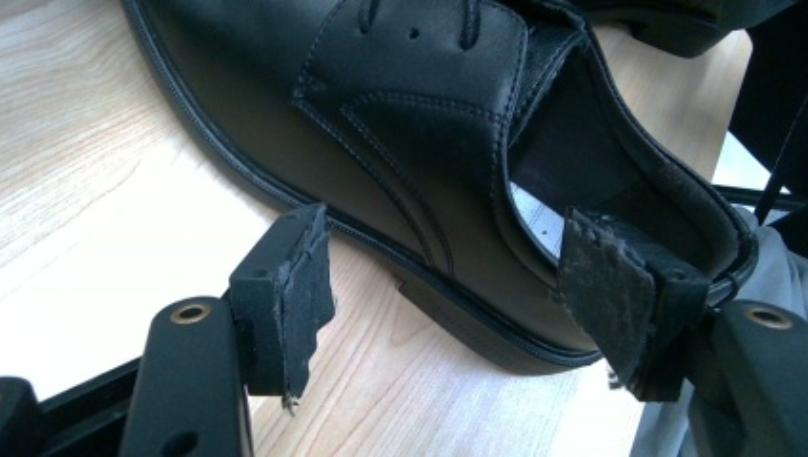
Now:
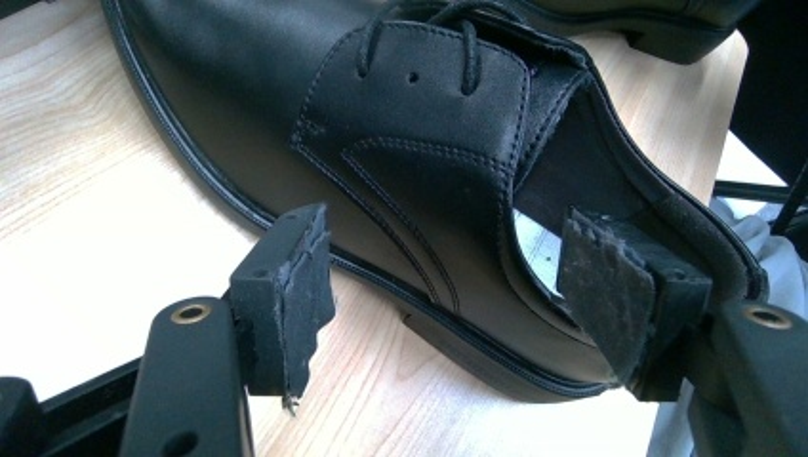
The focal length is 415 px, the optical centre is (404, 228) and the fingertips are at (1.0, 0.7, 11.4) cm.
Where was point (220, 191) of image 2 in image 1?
[221, 152]
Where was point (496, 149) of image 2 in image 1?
[492, 101]
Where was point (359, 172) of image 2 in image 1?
[358, 127]
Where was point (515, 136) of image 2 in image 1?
[511, 88]
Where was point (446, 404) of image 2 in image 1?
[439, 371]
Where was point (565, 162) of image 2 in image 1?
[563, 136]
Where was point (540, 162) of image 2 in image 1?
[537, 128]
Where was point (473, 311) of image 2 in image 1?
[467, 273]
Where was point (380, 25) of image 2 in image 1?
out of view
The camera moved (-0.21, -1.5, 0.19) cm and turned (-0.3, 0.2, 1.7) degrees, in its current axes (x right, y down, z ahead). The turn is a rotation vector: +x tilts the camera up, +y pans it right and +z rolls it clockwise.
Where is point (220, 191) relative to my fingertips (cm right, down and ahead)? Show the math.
In image 1: (221, 152)
Lens distortion: small
With the camera's turn undone = (221, 152) rotated by (0.3, -0.2, -1.7) degrees = (217, 155)
Parallax in y = 155 - 191 = -36 px
Pixels from centre = 155 - 228 = -73 px
Depth = (focal length * move down - pixels from centre * move ahead) / parallax = (415 * (-1.5) - (-73) * 0.19) / (-36) = (-622.5 - (-13.87)) / (-36) = -608.63 / (-36) = 16.9 cm
Right of the camera = (x - centre x) * depth / focal length = (220 - 404) * 16.9 / 415 = -7.5 cm
Down from the camera = (y - centre y) * depth / focal length = (191 - 228) * 16.9 / 415 = -1.5 cm
Offset = (right, down, depth) - fingertips = (-7.5, -1.5, 16.9) - (1.0, 0.7, 11.4) = (-8.5, -2.2, 5.5) cm
Would the fingertips close on that exact spot? no
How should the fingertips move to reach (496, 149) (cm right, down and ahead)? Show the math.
In image 1: (492, 101)
Lens distortion: small
With the camera's turn undone = (492, 101) rotated by (0.3, -0.2, -1.7) degrees = (487, 96)
Parallax in y = 96 - 149 = -53 px
Pixels from centre = 96 - 228 = -132 px
Depth = (focal length * move down - pixels from centre * move ahead) / parallax = (415 * (-1.5) - (-132) * 0.19) / (-53) = (-622.5 - (-25.08)) / (-53) = -597.42 / (-53) = 11.3 cm
Right of the camera = (x - centre x) * depth / focal length = (496 - 404) * 11.3 / 415 = 2.5 cm
Down from the camera = (y - centre y) * depth / focal length = (149 - 228) * 11.3 / 415 = -2.2 cm
Offset = (right, down, depth) - fingertips = (2.5, -2.2, 11.3) - (1.0, 0.7, 11.4) = (1.5, -2.9, -0.1) cm
Would the fingertips close on that exact spot? no
